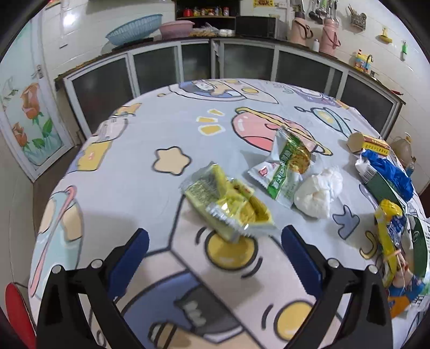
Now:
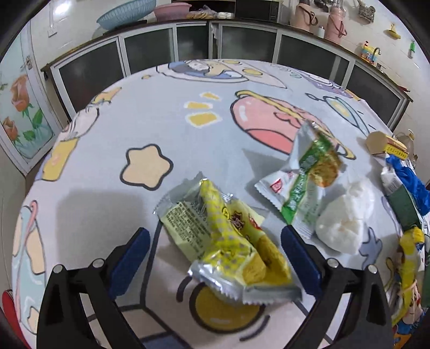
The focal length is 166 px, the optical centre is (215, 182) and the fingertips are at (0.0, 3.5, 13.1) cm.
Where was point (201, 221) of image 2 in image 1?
[213, 191]
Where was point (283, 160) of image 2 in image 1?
[268, 155]
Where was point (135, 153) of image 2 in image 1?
[162, 152]
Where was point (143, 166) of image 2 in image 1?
[169, 160]
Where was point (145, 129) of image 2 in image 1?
[167, 136]
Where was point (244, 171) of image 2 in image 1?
[241, 164]
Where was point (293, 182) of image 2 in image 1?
[276, 169]
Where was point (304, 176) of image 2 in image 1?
[284, 166]
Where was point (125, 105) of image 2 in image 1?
[147, 117]
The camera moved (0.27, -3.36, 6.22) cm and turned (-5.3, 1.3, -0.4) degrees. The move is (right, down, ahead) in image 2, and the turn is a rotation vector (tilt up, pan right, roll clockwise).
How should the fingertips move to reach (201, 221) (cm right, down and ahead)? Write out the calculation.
Match in image 1: (213, 191)
Lens distortion: small
Corrected for the turn = (213, 191) rotated by (5.3, -1.3, 0.4) degrees = (209, 176)
Parallax in y = 176 - 221 = -45 px
Pixels from centre = 176 - 182 = -6 px
Depth = (focal length · move down - pixels from centre · move ahead) / parallax = (166 · (-3.36) - (-6) · 6.22) / (-45) = (-557.76 - (-37.32)) / (-45) = -520.44 / (-45) = 11.6 cm
Right of the camera = (x - centre x) · depth / focal length = (201 - 215) · 11.6 / 166 = -1.0 cm
Down from the camera = (y - centre y) · depth / focal length = (221 - 182) · 11.6 / 166 = 2.7 cm
From the fingertips = (right, down, depth) - fingertips = (-1.0, 2.7, 11.6) - (0.0, 3.5, 13.1) = (-1.0, -0.8, -1.5) cm
Between the fingers? maybe
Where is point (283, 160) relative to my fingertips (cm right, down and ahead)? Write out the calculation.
Match in image 1: (268, 155)
Lens distortion: too large to triangulate
Depth by eye ≈ 15.9 cm
Right of the camera ≈ 7.1 cm
Down from the camera ≈ -2.2 cm
From the fingertips = (right, down, depth) - fingertips = (7.1, -2.2, 15.9) - (0.0, 3.5, 13.1) = (7.1, -5.7, 2.8) cm
Between the fingers? no
